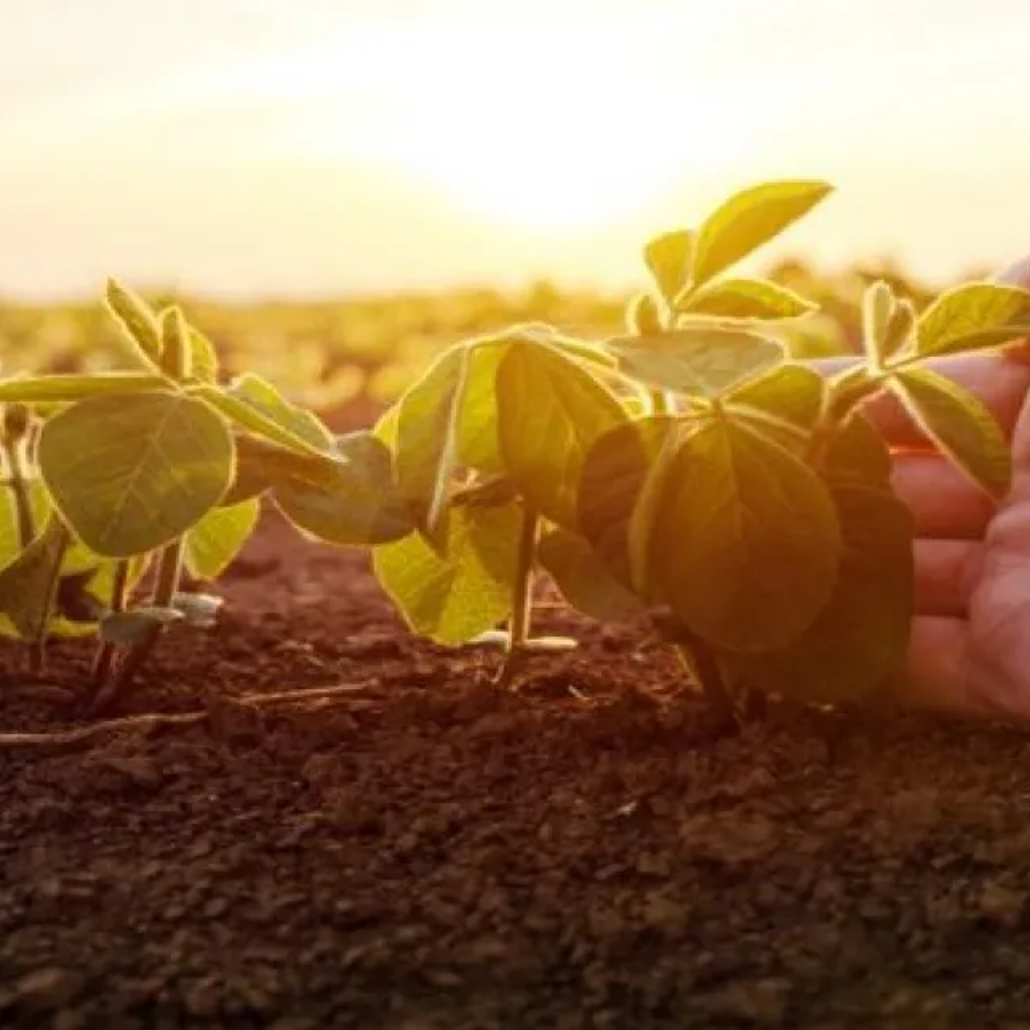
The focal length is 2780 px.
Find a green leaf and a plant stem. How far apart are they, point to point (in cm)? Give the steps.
Green leaf: at (741, 539), depth ≈ 46.6 cm
Plant stem: at (154, 634), depth ≈ 52.0 cm
Gap across the image ≈ 11.4 cm
Depth gap = 52.0 − 46.6 = 5.4 cm
Total distance = √(gap across the image² + depth gap²) = √(11.4² + 5.4²) = 12.6 cm
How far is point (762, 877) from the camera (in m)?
0.442
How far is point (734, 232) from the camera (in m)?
0.478
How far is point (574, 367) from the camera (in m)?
0.478
